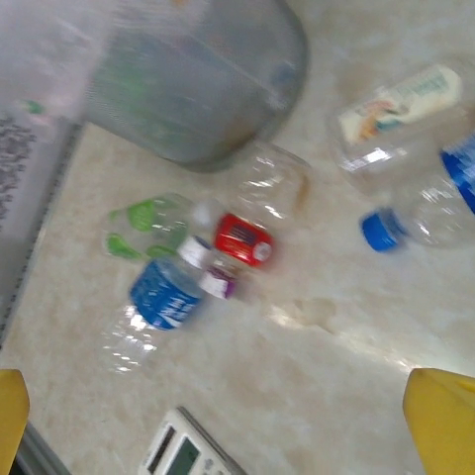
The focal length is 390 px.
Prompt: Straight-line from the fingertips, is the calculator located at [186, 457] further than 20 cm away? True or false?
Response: true

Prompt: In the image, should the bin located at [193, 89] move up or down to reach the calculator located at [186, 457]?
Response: down

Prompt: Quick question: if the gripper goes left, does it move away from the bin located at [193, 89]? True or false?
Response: false

